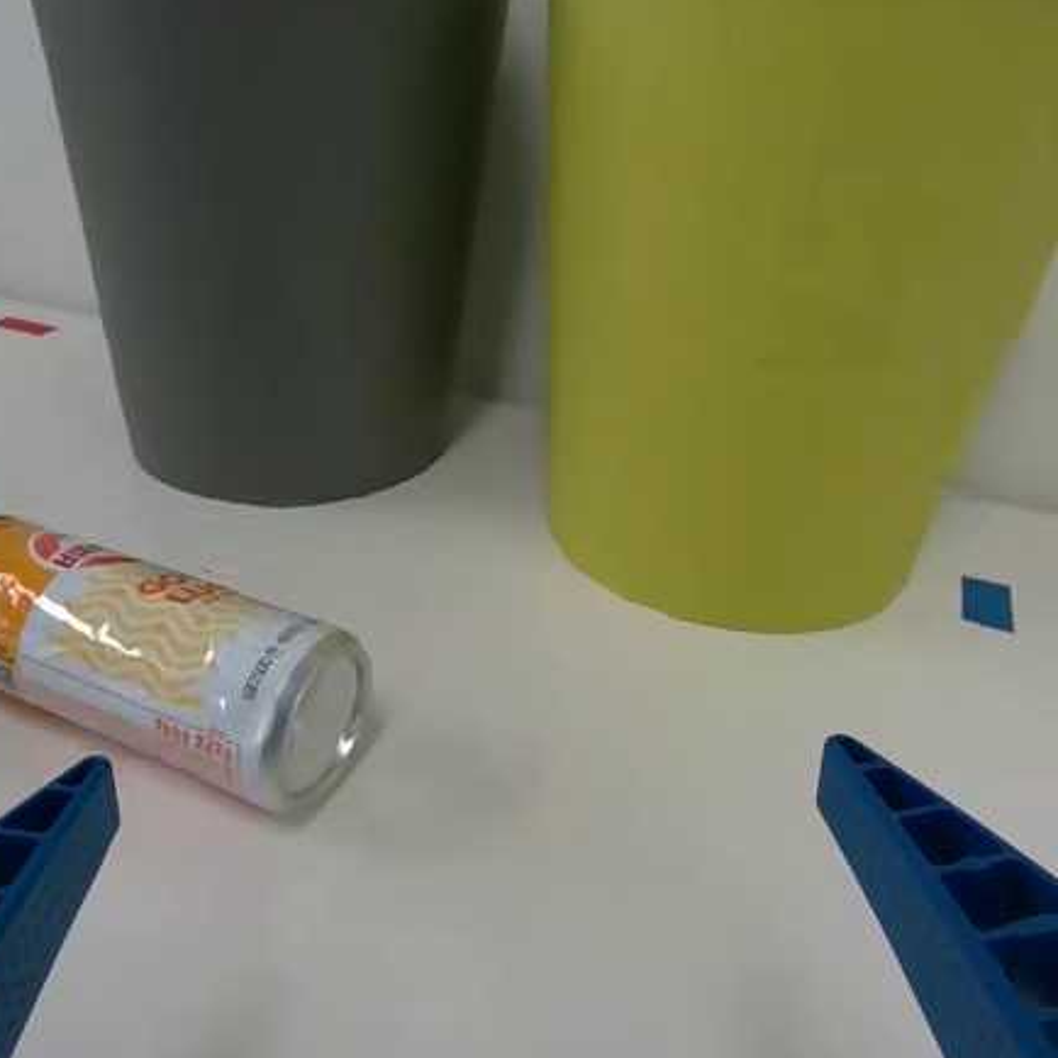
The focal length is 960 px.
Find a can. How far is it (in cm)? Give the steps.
Location: (210, 681)
Endpoints: (110, 738), (177, 570)
Apparent size = √((177 − 110)² + (738 − 570)²) = 181 px
Real size ≈ 5.0 cm
Distance = focal length × real size ÷ apparent size = 960 × 5.0 ÷ 181 = 26.5 cm
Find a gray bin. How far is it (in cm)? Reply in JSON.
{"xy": [276, 184], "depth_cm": 34.9}
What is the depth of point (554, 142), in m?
0.34
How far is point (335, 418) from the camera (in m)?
0.41
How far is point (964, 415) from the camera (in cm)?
33.4
